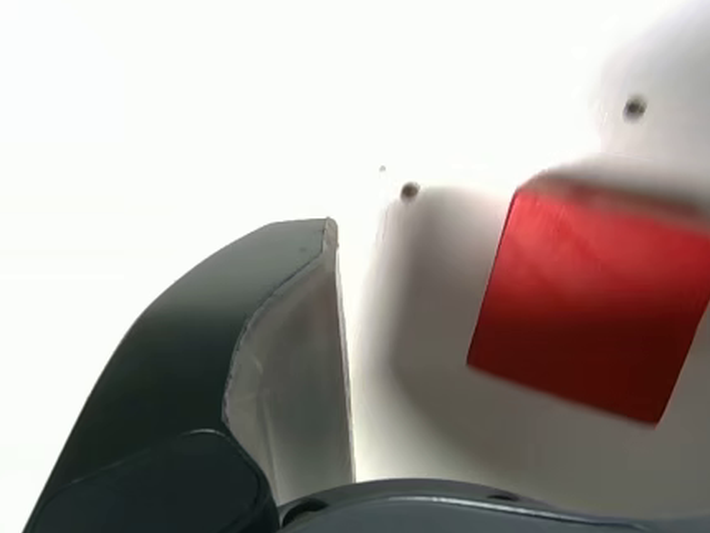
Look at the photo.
Q1. Let me know the depth of the point at <489, 446>. [cm] Format: JSON
A1. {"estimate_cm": 18.3}

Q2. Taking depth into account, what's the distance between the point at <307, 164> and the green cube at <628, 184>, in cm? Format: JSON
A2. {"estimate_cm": null}

Q3. Quick one: depth of the point at <378, 63>, in cm? Format: JSON
A3. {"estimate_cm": 17.1}

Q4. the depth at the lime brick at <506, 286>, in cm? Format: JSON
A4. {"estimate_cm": null}

Q5. Say the depth of the red cube at <599, 303>. [cm] Format: JSON
A5. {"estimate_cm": 12.5}

